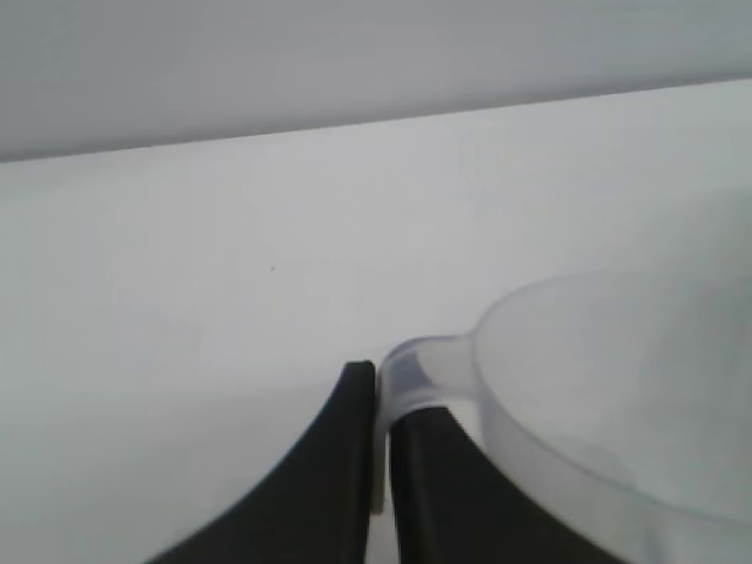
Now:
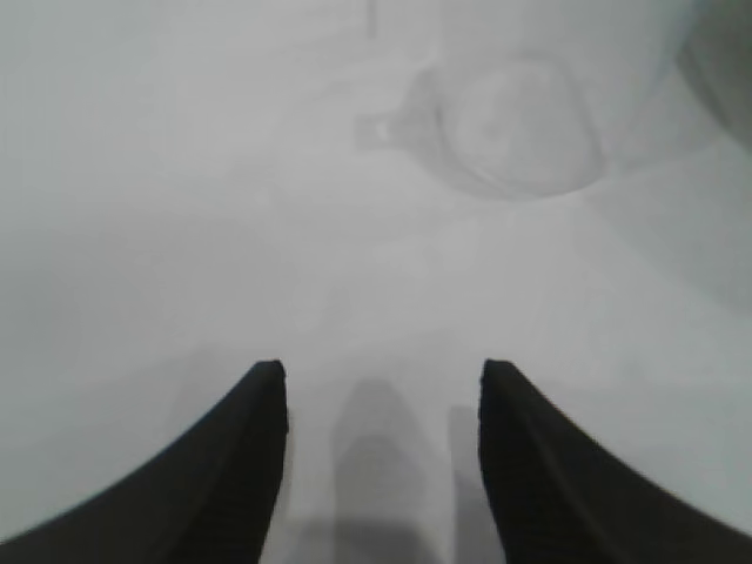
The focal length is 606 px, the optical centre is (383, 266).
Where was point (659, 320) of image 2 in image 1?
out of view
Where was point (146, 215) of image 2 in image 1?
out of view
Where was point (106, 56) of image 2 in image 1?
[118, 401]
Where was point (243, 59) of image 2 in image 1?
[280, 422]
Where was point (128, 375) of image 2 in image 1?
out of view
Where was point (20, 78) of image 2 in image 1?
[10, 421]
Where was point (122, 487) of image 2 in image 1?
on the gripper
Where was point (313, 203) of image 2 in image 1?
out of view
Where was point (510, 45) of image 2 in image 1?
[614, 440]
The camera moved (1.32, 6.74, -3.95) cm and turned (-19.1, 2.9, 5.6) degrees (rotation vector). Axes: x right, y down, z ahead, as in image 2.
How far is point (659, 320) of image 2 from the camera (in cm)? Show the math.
Match in image 1: out of view, so can't triangulate
Depth by eye: about 17.6 cm
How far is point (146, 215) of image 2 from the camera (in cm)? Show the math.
Match in image 1: out of view, so can't triangulate
Depth by eye: about 20.0 cm
